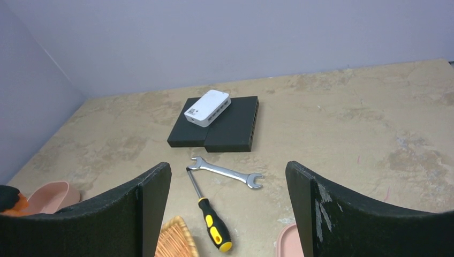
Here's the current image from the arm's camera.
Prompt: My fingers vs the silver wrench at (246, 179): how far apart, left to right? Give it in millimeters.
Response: 31 millimeters right

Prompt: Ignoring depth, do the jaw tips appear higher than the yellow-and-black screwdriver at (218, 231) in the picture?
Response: yes

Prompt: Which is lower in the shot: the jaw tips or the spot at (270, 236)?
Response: the spot at (270, 236)

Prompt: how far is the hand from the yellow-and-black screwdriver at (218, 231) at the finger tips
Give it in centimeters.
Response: roughly 24.3 centimeters

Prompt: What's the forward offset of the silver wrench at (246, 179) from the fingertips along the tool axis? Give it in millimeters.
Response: roughly 154 millimeters

